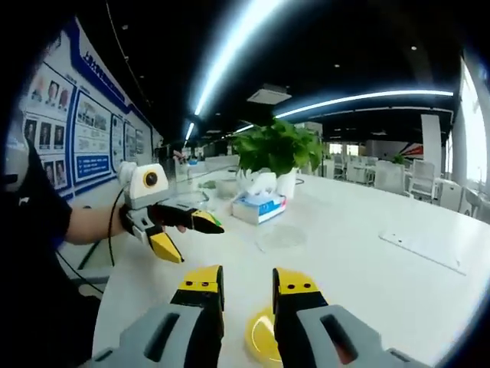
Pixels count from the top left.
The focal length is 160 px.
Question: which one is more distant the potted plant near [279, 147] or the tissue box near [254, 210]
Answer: potted plant

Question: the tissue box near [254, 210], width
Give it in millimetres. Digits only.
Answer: 77

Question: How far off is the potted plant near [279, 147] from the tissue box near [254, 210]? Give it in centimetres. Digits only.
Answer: 24.3

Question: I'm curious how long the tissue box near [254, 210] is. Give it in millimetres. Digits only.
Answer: 157

